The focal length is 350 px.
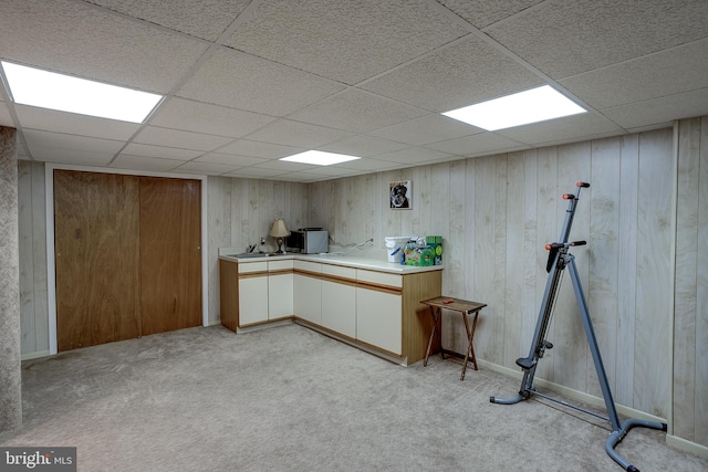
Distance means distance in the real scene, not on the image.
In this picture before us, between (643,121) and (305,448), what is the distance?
120 inches

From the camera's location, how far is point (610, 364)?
276cm

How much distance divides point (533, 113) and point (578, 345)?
198 cm

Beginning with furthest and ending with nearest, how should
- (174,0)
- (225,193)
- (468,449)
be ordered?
(225,193)
(468,449)
(174,0)

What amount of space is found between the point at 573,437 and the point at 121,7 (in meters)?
3.31

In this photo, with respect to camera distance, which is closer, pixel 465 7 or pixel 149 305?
pixel 465 7

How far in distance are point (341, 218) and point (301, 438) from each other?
3354 millimetres

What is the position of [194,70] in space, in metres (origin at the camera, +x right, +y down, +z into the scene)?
(-0.69, -0.72, 1.52)

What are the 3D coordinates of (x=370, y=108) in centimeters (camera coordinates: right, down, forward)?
(9, -74, 205)

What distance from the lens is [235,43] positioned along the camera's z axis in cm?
130

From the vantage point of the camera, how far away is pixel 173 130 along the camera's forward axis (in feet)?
8.25

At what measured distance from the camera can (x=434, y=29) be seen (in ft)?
3.96

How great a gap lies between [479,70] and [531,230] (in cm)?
210

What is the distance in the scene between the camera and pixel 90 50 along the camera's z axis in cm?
134

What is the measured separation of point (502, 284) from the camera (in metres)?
3.42

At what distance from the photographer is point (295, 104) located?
1.97m

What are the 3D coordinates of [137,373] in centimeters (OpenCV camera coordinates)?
(-210, 133, 342)

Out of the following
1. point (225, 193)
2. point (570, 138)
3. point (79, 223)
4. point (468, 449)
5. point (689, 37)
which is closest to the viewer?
point (689, 37)

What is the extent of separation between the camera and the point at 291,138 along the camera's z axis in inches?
109

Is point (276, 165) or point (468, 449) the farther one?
point (276, 165)

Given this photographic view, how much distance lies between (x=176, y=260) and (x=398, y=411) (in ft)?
11.7

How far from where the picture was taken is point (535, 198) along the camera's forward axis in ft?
10.4

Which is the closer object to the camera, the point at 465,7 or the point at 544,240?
the point at 465,7
